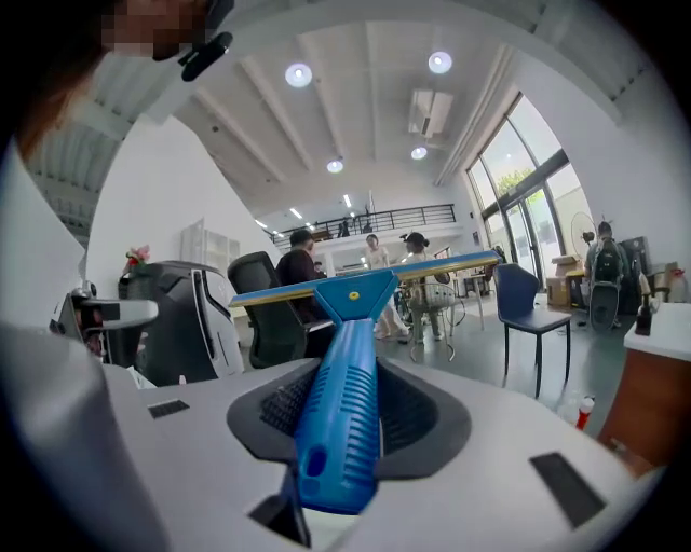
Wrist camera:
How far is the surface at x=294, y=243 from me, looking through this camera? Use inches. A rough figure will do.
Depth: 48 in.
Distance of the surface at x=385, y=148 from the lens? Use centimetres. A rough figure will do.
I'd say 538 cm.
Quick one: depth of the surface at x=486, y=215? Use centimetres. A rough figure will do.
444 cm.
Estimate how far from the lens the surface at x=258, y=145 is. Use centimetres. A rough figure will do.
I'd estimate 450 cm.
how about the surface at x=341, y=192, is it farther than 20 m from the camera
Nope.
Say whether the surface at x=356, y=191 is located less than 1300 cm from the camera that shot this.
Yep.
